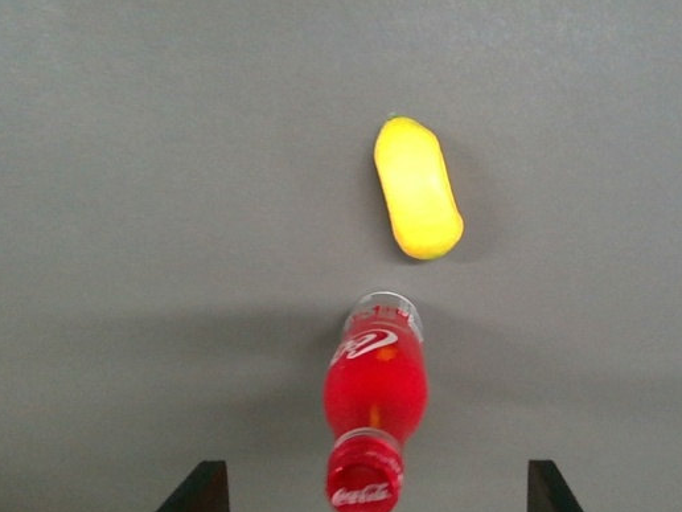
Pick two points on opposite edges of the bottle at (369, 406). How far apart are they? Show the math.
Physical size: about 4.7 cm
Edge pixels: (324, 406), (424, 406)
Size in pixels = 424 - 324 = 100 px
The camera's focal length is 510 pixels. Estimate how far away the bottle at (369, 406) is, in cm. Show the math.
Distance from the camera = focal length * physical size / size in pixels = 510 * 4.7 / 100 = 24.0 cm
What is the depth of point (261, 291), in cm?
34.8
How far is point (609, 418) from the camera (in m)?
0.381
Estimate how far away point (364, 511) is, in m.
0.180
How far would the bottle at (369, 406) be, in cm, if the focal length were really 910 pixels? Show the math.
Distance from the camera = focal length * physical size / size in pixels = 910 * 4.7 / 100 = 42.8 cm
